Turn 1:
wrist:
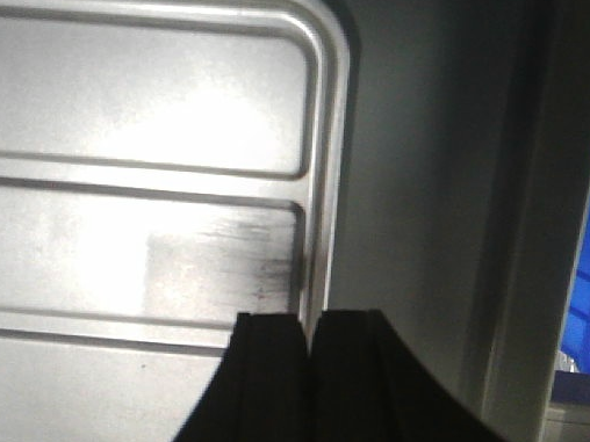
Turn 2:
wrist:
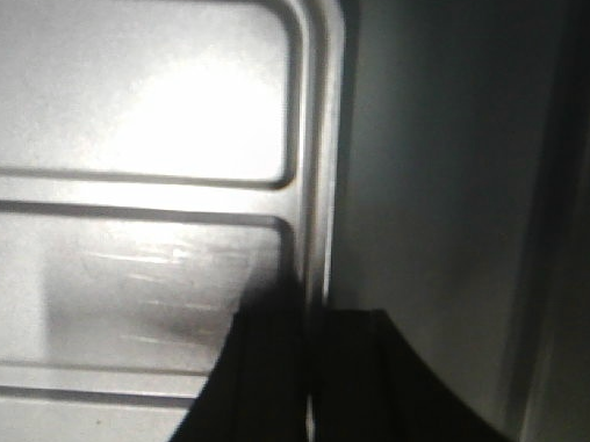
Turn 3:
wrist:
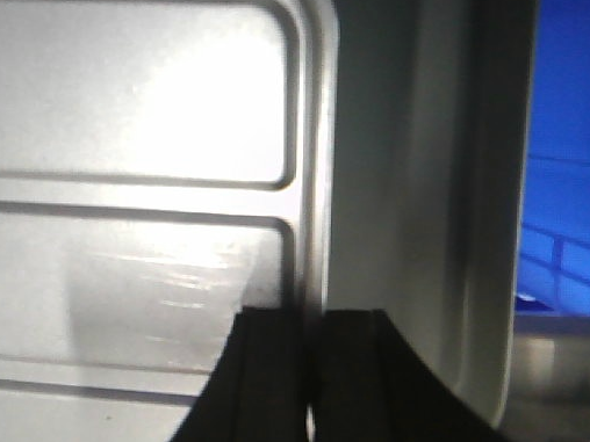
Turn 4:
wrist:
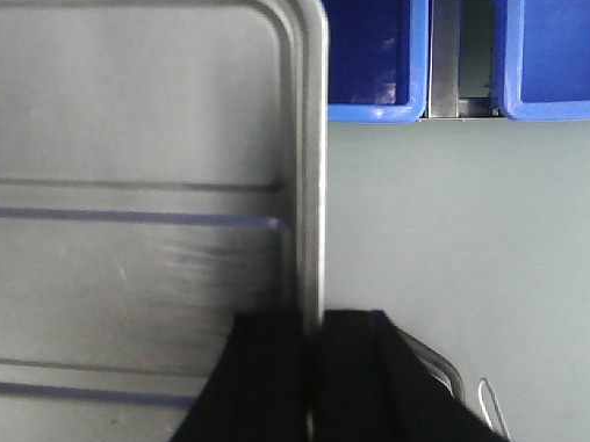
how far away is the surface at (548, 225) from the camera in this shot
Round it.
Estimated at 92 cm.

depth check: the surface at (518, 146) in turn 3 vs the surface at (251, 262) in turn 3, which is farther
The surface at (518, 146) in turn 3 lies farther out.

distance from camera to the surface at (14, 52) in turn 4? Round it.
Approximately 12 cm.

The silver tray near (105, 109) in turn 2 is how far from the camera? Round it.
12 cm.

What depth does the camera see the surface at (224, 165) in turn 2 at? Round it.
I'd say 12 cm.

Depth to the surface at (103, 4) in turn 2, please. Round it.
Around 11 cm.

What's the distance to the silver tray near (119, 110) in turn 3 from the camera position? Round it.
The silver tray near (119, 110) in turn 3 sits about 12 cm away.

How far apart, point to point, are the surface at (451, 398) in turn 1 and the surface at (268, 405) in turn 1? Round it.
The distance is about 3 cm.

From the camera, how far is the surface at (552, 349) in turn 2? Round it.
Somewhere near 13 cm.

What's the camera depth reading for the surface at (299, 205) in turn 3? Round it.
12 cm or so.

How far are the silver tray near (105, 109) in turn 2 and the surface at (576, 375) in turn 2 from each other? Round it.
Somewhere around 12 cm.

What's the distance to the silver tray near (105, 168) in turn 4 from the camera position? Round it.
It's about 12 cm away.

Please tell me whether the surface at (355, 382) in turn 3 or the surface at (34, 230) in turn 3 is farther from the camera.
I think the surface at (34, 230) in turn 3.

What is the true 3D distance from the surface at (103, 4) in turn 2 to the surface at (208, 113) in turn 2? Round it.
Roughly 3 cm in a straight line.

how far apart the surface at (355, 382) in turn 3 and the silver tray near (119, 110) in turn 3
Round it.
Estimated: 7 cm.

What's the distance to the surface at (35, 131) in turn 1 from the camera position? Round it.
16 cm, roughly.

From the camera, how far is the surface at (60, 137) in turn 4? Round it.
About 12 cm from the camera.

